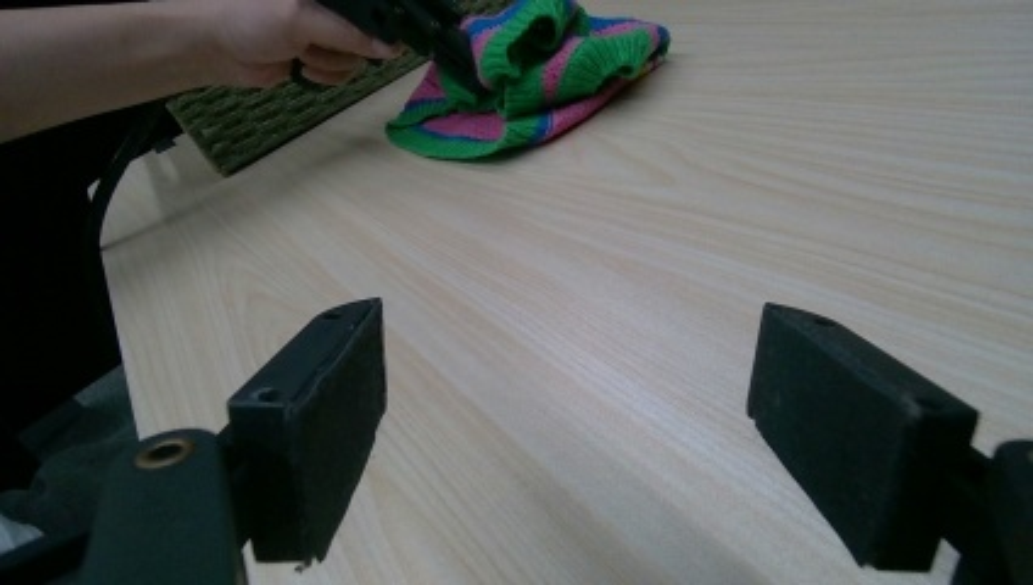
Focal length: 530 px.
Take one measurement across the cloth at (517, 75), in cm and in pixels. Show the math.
Real span: about 18.7 cm
Edge pixels: (399, 115), (665, 27)
Span in pixels = sqrt((665 - 399)^2 + (115 - 27)^2) = 280 px
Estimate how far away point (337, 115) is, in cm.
46.5
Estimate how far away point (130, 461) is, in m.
0.06
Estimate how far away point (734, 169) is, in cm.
22.7
